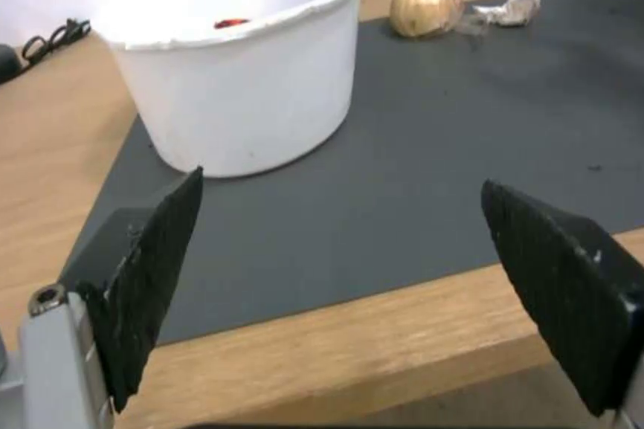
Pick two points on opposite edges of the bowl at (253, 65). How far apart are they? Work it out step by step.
Real size ~ 16.8 cm
Edges: (130, 91), (355, 44)
Apparent size = sqrt((355 - 130)**2 + (91 - 44)**2) = 230 px
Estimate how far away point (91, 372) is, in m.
0.071
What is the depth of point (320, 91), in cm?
26.5
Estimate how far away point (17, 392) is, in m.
0.072
